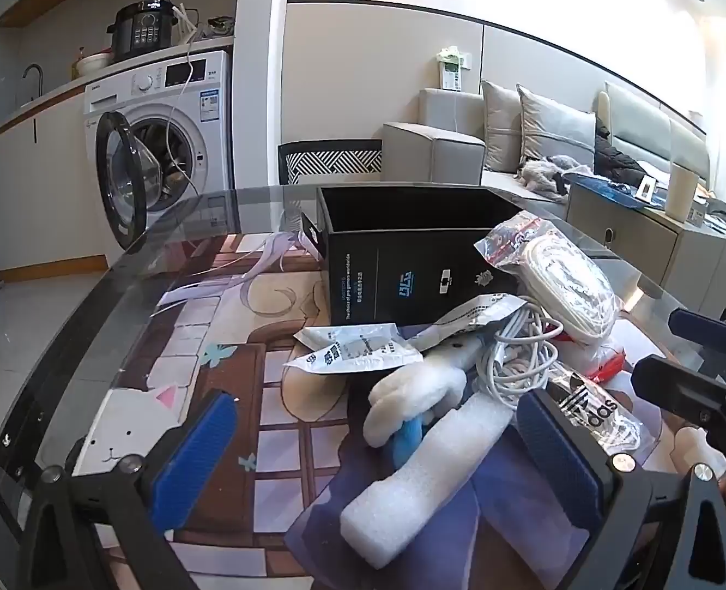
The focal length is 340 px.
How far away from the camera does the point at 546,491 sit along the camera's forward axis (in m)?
0.124

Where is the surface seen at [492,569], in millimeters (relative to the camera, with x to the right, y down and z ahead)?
(51, 113, 95)

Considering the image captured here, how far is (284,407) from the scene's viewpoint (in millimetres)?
174

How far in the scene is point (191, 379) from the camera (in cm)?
18.6

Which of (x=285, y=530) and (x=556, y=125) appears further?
(x=556, y=125)

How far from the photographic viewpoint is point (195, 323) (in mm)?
237

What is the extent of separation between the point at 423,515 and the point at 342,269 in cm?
14.8

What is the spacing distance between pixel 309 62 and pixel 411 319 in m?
1.613

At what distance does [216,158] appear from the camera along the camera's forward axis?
39.89 inches

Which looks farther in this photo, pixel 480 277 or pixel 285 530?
pixel 480 277

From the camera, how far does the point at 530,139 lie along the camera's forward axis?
1.233 metres

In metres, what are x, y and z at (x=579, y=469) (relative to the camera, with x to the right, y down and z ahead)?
(0.050, 0.041, 0.058)

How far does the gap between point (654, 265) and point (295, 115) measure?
1.595 m

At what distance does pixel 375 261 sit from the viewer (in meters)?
0.209

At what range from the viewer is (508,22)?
49.61 inches

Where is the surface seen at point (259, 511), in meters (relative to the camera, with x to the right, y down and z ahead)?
(-0.047, 0.095, 0.120)

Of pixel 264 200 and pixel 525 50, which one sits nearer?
pixel 264 200

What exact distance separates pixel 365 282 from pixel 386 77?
5.290 ft

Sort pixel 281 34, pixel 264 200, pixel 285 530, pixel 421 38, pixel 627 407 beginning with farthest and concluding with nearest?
pixel 421 38 → pixel 281 34 → pixel 264 200 → pixel 627 407 → pixel 285 530

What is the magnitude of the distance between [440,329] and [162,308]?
225 mm

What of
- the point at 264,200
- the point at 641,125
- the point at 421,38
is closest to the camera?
the point at 264,200

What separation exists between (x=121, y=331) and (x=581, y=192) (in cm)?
104.1

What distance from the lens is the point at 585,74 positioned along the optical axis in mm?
1401
